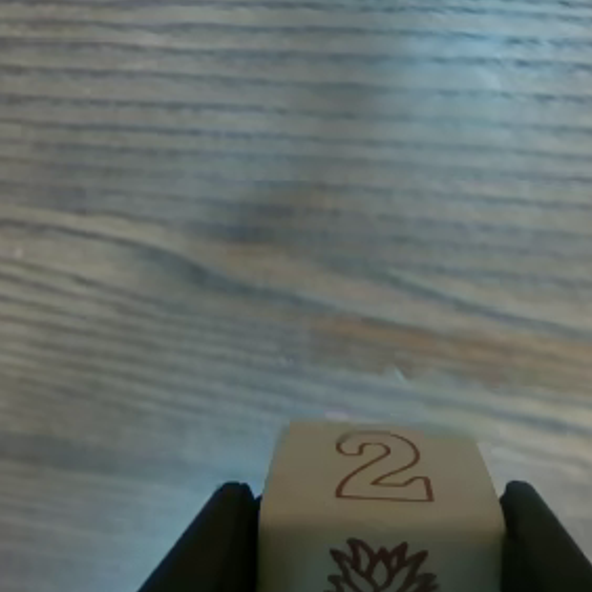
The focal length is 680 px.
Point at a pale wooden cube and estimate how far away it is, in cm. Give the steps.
Pixel: (383, 527)
Opposite edges: (258, 540), (500, 548)
Apparent span = sqrt((500 - 258)**2 + (548 - 540)**2) = 242 px
Actual span ~ 2.8 cm
Depth = focal length * actual span / apparent span = 680 * 2.8 / 242 = 7.9 cm
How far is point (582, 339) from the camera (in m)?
0.210
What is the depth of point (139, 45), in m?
0.189
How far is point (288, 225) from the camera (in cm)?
20.1
